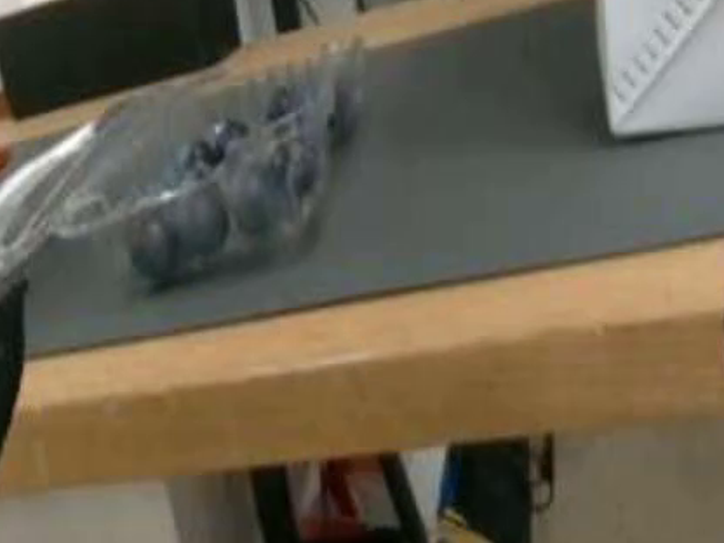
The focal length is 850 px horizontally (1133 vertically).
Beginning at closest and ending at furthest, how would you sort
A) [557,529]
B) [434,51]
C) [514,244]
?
[514,244], [434,51], [557,529]

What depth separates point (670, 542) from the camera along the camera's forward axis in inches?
53.08

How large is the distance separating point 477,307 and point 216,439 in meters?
0.078

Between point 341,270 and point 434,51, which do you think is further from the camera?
point 434,51

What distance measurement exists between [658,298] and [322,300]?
0.312 feet

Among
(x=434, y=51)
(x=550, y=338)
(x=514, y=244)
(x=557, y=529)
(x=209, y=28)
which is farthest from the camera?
(x=557, y=529)

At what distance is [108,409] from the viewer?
0.242m

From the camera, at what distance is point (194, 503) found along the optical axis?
1.143 m

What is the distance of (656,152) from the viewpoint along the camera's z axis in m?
0.296

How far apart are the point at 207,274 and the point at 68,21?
579 millimetres

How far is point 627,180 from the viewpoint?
0.923ft

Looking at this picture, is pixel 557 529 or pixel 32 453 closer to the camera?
pixel 32 453

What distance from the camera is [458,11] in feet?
2.300

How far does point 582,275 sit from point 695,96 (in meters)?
0.094

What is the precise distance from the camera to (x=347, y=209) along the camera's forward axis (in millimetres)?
326

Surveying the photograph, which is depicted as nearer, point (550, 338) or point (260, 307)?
point (550, 338)

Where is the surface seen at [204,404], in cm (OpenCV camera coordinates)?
(-4.5, 2.8, 23.6)

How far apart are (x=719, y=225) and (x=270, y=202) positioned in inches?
5.52

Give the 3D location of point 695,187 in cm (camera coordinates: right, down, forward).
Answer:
(10.1, -1.9, 26.3)

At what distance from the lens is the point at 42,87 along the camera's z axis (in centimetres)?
82.1

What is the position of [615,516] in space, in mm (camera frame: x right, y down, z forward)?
(413, 302, 1415)

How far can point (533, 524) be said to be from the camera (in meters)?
1.437

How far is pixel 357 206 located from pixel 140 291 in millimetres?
85
